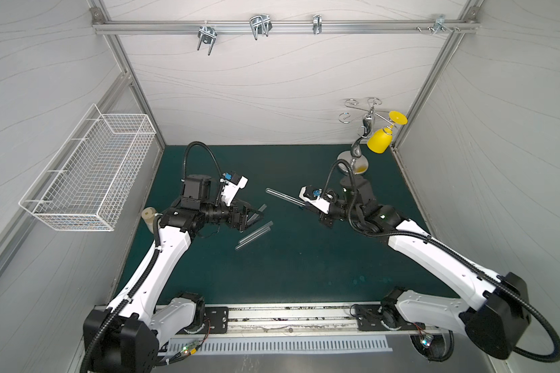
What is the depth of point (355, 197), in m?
0.578
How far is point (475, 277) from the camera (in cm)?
43.4
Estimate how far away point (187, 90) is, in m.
1.019
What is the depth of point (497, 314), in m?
0.387
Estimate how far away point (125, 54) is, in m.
0.900
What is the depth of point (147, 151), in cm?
76.9
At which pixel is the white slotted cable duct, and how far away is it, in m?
(203, 345), 0.707 m
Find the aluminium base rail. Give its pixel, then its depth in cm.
(245, 321), 75.9 cm
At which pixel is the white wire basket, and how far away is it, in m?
(96, 169), 0.727 m
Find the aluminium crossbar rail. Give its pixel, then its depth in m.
(405, 26), 0.819 m
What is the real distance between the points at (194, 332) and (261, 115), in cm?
84.6
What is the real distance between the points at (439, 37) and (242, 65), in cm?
72.5
